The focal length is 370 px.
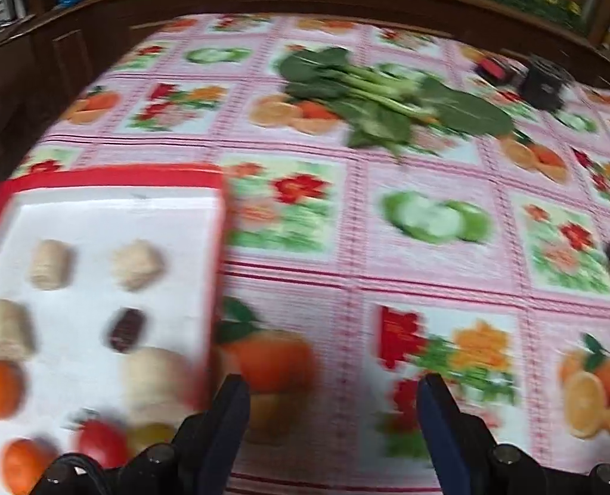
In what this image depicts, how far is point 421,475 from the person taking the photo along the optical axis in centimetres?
15.1

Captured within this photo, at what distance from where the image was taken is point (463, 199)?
26.8cm

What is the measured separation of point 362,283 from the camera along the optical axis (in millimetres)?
219

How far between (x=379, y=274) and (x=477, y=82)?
0.355 m

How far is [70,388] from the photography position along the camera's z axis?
16.7 centimetres

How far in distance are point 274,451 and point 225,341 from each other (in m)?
0.067

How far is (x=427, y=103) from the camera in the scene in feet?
1.139

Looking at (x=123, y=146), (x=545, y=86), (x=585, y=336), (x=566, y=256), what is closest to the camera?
(x=585, y=336)

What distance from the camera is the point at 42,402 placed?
15.9 cm

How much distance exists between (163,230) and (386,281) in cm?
15.1

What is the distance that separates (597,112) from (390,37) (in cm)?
33.9

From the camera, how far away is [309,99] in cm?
34.4

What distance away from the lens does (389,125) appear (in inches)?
12.13

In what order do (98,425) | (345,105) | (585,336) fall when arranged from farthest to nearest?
(345,105)
(585,336)
(98,425)

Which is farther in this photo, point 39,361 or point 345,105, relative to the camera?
point 345,105

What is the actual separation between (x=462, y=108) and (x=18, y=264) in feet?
1.408

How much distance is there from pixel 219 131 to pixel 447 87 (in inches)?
9.72

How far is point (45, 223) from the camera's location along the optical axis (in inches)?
9.29

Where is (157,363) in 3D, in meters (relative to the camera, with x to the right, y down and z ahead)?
(-0.067, 0.050, 0.149)

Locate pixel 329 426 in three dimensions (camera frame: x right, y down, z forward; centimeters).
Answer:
(1.1, 9.0, 16.8)

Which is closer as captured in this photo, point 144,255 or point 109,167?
point 144,255

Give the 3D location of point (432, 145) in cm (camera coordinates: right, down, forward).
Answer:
(11.4, -9.5, 30.9)

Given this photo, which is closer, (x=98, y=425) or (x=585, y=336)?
(x=98, y=425)
